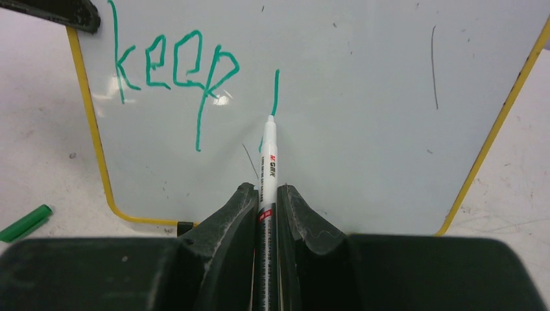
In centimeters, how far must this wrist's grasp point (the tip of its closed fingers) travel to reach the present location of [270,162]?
1.5

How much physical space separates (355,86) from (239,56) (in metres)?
0.079

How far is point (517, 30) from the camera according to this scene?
0.557 feet

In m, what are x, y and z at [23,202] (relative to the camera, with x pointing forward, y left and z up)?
(0.271, 0.243, -0.046)

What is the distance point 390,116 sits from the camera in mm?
198

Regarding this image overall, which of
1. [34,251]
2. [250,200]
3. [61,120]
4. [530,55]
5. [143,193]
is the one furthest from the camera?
[61,120]

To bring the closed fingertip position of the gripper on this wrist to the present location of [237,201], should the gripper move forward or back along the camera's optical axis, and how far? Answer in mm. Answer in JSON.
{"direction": "back", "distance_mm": 37}

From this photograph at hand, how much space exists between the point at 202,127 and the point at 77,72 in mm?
90

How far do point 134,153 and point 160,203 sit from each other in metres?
0.050

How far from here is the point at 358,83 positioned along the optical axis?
188 mm

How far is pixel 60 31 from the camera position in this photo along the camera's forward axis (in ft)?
1.235

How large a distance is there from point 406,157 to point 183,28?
0.594 feet

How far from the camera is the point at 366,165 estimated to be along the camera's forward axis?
0.218m

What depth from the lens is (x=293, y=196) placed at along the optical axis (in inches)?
4.63

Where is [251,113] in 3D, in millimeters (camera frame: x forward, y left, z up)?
(202, 15, 30)

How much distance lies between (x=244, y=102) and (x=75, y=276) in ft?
0.577

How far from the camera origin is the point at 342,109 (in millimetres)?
197

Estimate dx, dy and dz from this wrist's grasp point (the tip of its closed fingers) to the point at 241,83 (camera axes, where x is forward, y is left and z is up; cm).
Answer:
(4.2, 1.8, 6.7)

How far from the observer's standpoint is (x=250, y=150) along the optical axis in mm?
218

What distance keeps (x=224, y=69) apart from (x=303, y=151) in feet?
0.270

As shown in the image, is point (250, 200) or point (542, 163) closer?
point (250, 200)

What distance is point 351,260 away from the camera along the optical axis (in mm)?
31

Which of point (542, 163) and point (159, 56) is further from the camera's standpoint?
point (542, 163)

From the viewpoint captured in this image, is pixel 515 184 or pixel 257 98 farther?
pixel 515 184

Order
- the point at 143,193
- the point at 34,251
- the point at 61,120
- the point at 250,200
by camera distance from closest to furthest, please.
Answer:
the point at 34,251
the point at 250,200
the point at 143,193
the point at 61,120

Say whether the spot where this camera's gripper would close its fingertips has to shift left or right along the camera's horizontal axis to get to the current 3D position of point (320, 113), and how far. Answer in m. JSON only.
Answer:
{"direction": "right", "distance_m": 0.037}

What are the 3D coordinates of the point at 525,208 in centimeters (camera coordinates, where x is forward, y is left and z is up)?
(30.6, -27.8, -5.9)
